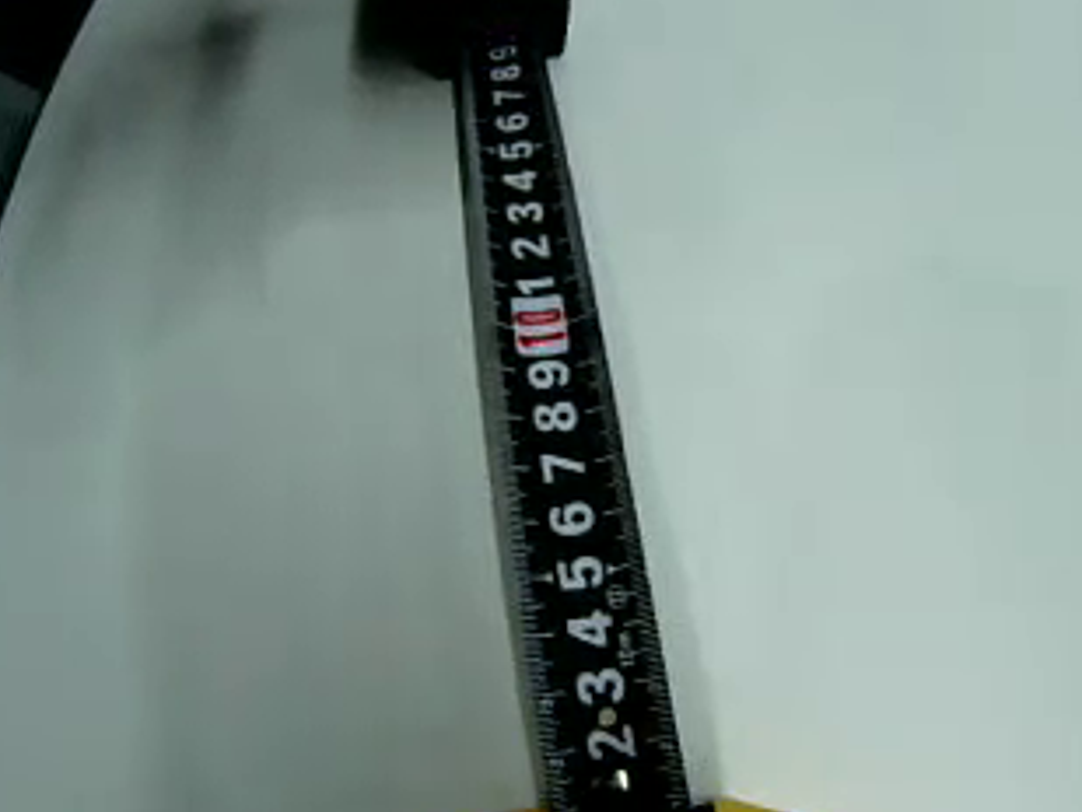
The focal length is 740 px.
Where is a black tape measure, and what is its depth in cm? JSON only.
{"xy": [590, 635], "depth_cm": 11.7}
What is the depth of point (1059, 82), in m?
0.180
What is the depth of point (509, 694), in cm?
13.4
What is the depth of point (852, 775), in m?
0.126
